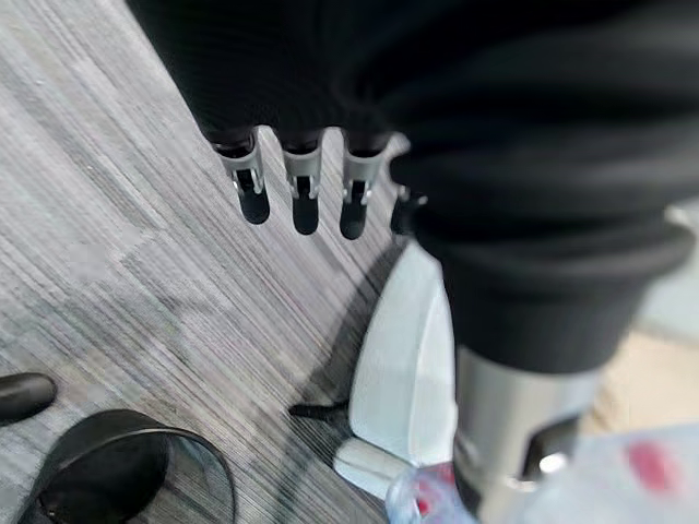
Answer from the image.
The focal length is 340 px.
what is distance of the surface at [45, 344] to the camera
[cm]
about 48 centimeters
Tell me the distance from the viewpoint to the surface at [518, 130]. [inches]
about 2 inches
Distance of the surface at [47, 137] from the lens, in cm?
about 50 centimeters
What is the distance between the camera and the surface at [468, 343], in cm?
about 8 centimeters
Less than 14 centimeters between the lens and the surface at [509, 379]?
yes
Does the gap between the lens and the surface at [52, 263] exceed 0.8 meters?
no
